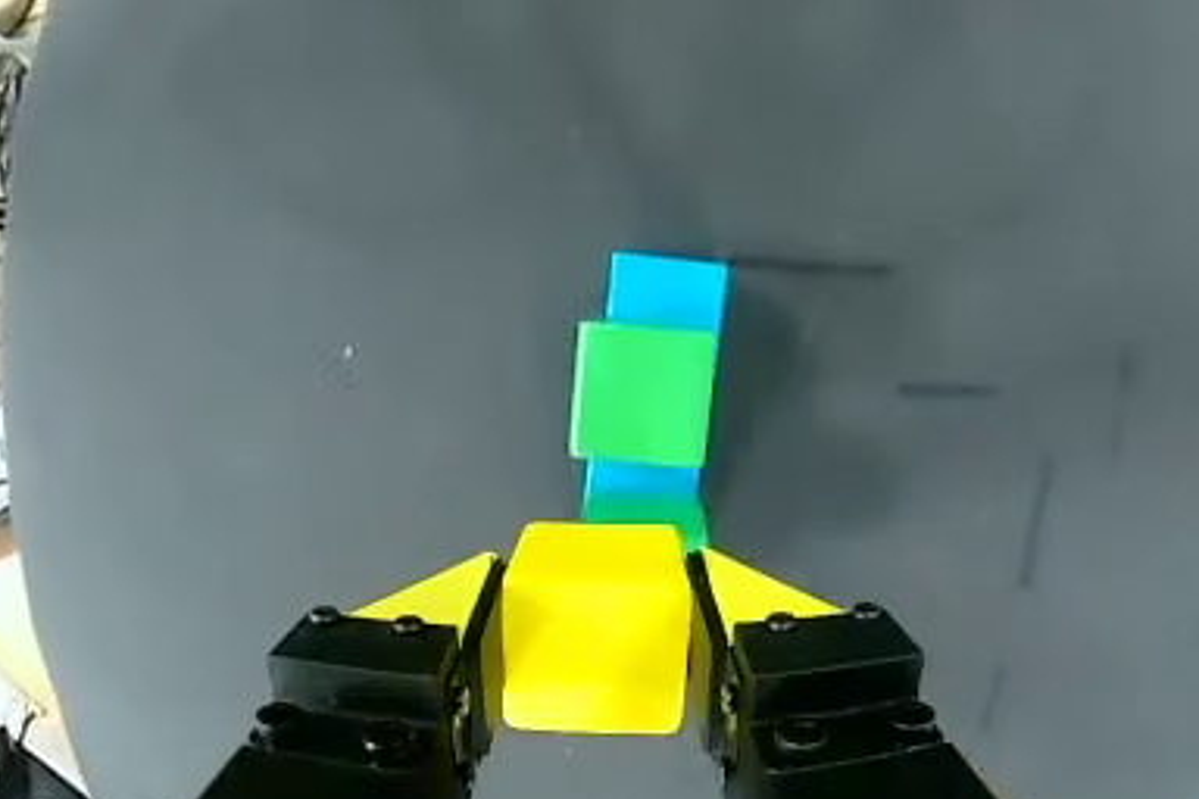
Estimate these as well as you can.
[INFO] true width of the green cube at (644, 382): 1.1 in
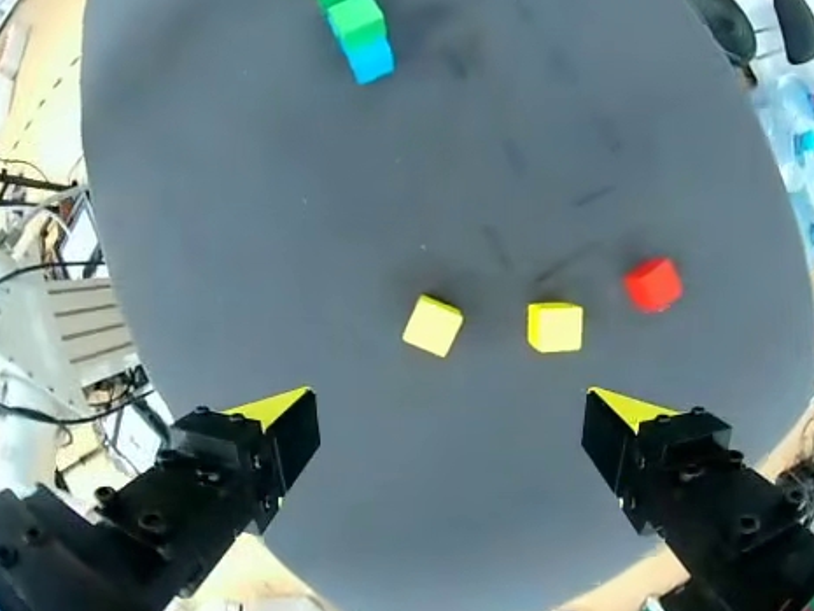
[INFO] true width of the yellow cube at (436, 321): 1.2 in
